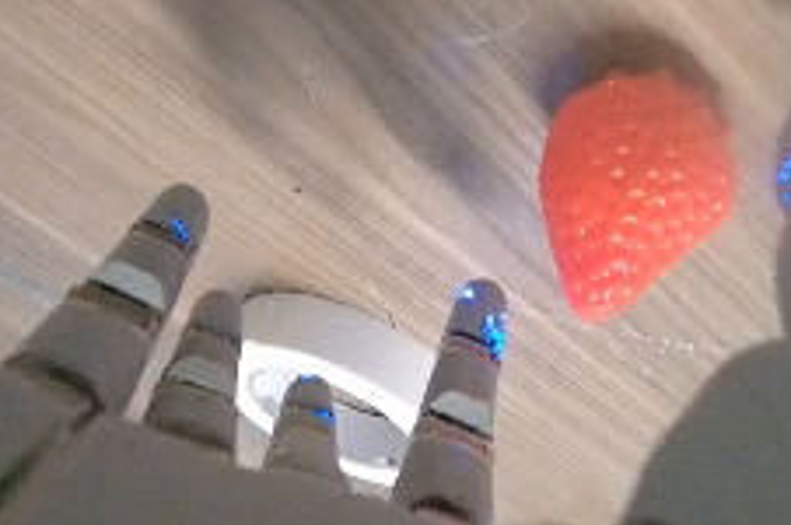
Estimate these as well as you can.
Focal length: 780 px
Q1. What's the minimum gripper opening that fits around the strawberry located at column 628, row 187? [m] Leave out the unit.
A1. 0.04

